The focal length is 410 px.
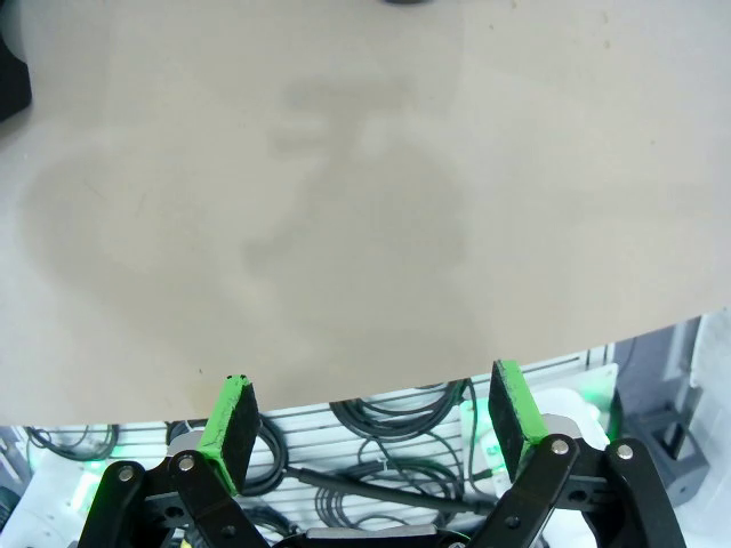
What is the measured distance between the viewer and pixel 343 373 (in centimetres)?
33.7

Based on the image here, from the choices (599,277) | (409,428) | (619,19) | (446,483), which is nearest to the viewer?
(619,19)

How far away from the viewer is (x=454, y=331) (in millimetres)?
325

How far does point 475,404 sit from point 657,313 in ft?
0.868

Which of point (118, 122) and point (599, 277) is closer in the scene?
point (118, 122)

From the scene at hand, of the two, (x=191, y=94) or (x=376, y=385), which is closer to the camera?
(x=191, y=94)

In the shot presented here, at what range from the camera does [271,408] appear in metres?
0.349

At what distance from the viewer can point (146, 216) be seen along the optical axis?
0.281 m

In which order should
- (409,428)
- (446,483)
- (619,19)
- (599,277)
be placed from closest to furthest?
(619,19)
(599,277)
(409,428)
(446,483)

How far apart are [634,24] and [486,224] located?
0.214 m

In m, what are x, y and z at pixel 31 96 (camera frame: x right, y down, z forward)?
(-0.275, -0.154, 0.233)

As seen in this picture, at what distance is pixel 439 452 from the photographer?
0.566m

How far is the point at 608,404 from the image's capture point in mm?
531

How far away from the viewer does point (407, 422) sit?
20.95 inches

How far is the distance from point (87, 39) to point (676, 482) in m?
2.071

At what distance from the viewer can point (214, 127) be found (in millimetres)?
259

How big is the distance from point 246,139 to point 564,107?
0.229m

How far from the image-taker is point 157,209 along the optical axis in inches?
11.00

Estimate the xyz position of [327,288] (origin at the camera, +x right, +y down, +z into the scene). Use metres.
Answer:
(-0.029, 0.003, 0.308)

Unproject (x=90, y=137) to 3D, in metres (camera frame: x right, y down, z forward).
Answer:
(-0.211, -0.112, 0.254)

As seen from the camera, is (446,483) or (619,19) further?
(446,483)

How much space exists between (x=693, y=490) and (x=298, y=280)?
204.6 centimetres

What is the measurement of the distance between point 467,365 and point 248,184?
0.226m
